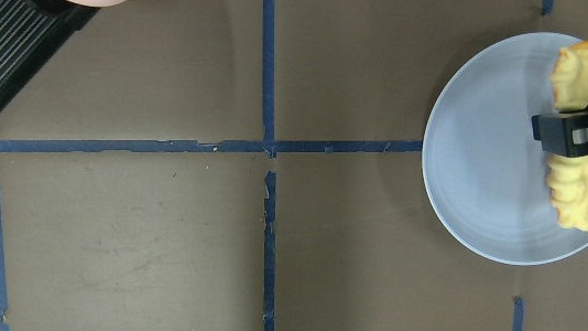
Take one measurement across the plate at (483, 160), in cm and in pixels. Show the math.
Real size ≈ 19.5 cm
Edges: (492, 45), (521, 264)
Size in pixels = sqrt((521 - 492)^2 + (264 - 45)^2) = 221 px
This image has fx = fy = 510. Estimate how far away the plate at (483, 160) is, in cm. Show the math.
Distance = focal length * real size / size in pixels = 510 * 19.5 / 221 = 45.0 cm
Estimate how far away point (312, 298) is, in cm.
47.7
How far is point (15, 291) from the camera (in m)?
0.460
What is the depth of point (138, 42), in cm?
43.1
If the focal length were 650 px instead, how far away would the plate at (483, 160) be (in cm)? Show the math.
Distance = focal length * real size / size in pixels = 650 * 19.5 / 221 = 57.4 cm
